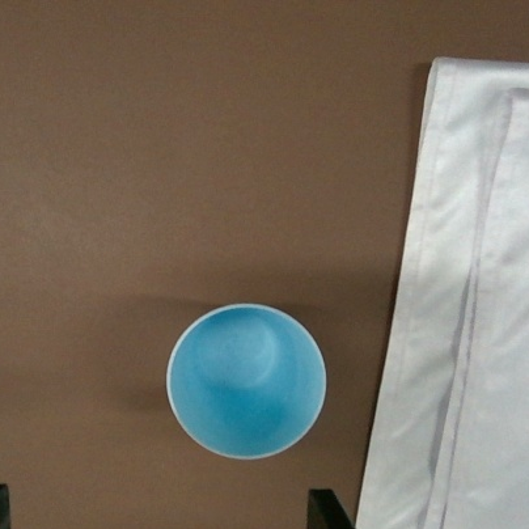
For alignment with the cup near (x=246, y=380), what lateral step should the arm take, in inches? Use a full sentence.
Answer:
The lateral shift required before the jaws line up with the cup near (x=246, y=380) is 1.8 inches to the right.
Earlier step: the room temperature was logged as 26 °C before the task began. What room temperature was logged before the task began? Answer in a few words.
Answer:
26 °C
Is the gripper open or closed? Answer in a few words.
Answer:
It is open
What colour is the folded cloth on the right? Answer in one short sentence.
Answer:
The folded cloth is white.
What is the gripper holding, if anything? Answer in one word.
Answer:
Nothing
